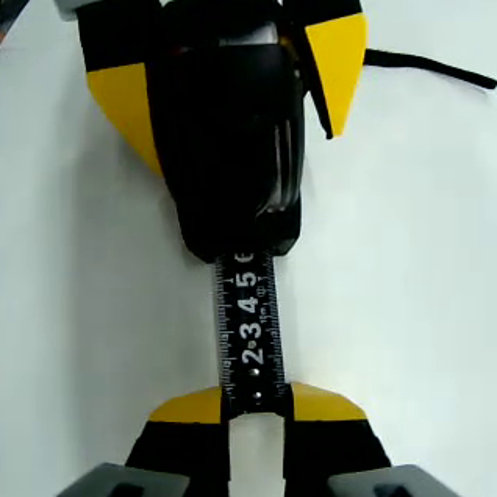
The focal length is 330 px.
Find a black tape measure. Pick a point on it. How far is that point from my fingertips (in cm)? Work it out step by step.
Where the fingertips would meet: pixel (267, 383), depth ≈ 12.5 cm
Black tape measure: pixel (253, 386), depth ≈ 11.1 cm
Forward = object depth − fingertip depth = 11.1 − 12.5 = -1.4 cm
Right of the fingertips ≈ -0.5 cm
Down from the fingertips ≈ -0.6 cm
Straight-line distance = √(forward² + right² + down²) = √((-1.4)² + (-0.5)² + (-0.6)²) = 1.6 cm
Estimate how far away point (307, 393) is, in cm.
9.4
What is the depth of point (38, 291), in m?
0.145
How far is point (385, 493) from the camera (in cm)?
4.7
